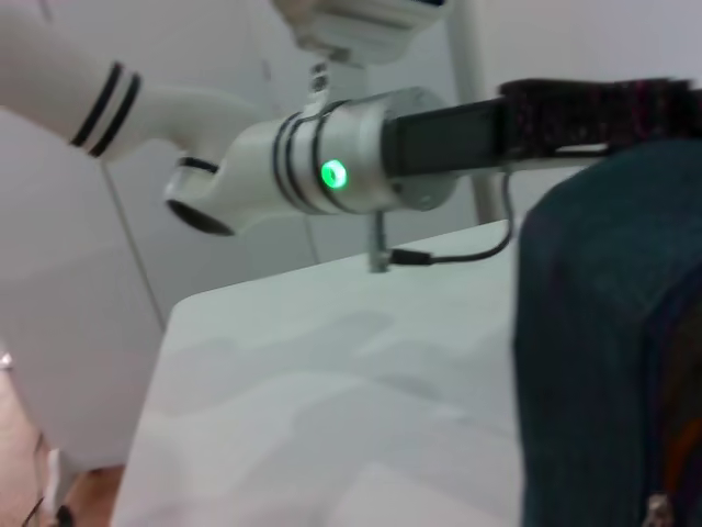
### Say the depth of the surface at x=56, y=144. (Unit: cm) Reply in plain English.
Along the camera's viewing axis, the surface at x=56, y=144 is 131.4 centimetres out.

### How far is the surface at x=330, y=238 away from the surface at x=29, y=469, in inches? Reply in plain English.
The surface at x=330, y=238 and the surface at x=29, y=469 are 43.3 inches apart.

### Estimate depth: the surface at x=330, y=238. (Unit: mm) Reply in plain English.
From the lens, the surface at x=330, y=238 is about 1310 millimetres away.

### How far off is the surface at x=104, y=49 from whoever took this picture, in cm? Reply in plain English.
In camera coordinates, the surface at x=104, y=49 has a depth of 124.8 centimetres.

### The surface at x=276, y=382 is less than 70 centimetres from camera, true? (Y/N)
Y

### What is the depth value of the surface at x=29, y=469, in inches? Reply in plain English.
Along the camera's viewing axis, the surface at x=29, y=469 is 69.4 inches out.

